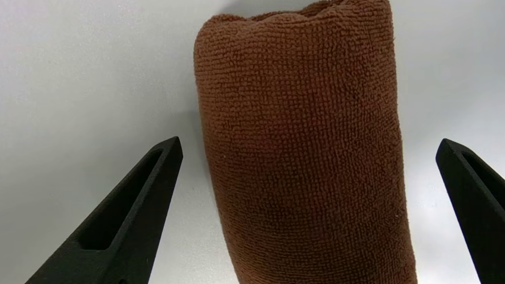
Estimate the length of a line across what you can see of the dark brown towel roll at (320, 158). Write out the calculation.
Physical span ≈ 6.7 cm
Opposite edges: (210, 169), (402, 151)
Apparent span = √((402 - 210)² + (169 - 151)²) = 193 px
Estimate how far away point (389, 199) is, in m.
0.111
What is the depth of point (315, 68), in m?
0.095
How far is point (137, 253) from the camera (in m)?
0.084
